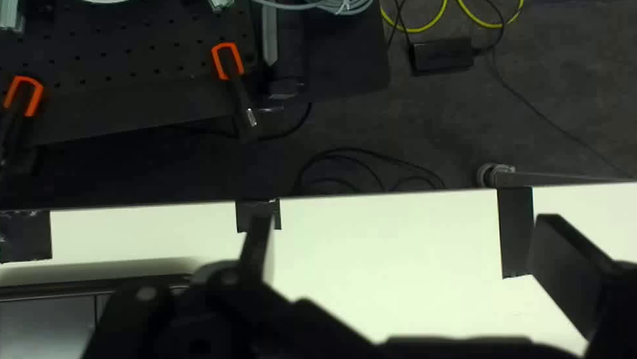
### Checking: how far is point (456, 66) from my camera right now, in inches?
55.6 inches

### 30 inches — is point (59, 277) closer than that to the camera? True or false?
true

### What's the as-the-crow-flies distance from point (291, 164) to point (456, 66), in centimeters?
56.8 centimeters

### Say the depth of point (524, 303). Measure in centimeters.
60.4 centimeters

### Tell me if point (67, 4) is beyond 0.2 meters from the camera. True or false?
true

